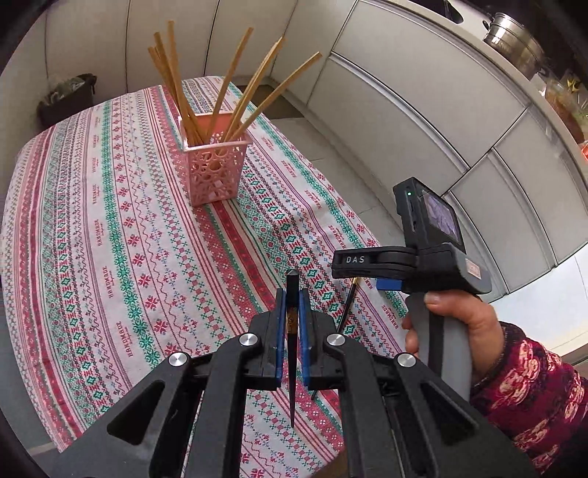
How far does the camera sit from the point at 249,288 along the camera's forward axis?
0.770 ft

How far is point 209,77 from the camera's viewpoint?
43.5 centimetres

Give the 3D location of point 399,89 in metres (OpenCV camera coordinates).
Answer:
(0.352, -0.505, 0.575)

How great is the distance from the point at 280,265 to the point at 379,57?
0.80 m

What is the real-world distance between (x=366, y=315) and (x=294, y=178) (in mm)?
220

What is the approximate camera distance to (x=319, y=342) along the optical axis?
0.08 m

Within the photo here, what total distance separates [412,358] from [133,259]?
262 millimetres

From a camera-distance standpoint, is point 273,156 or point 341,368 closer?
point 341,368

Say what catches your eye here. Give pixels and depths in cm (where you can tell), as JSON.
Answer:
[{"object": "black chopstick", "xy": [292, 367]}, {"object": "pink lattice holder", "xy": [215, 169], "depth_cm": 23.3}, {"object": "patterned tablecloth", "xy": [110, 220], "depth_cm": 21.2}, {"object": "dark bin", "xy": [66, 97]}]

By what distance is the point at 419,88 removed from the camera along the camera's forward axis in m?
0.52

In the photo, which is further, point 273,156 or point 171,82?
point 273,156

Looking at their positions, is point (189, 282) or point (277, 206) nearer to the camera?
point (189, 282)

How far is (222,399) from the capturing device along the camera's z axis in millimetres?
48

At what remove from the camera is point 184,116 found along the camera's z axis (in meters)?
0.20

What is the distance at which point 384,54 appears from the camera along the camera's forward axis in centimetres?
54.1

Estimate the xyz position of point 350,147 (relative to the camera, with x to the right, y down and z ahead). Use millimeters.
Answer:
(228, -383, 858)

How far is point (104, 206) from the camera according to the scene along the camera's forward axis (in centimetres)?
21.7

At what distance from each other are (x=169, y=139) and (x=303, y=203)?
241 millimetres
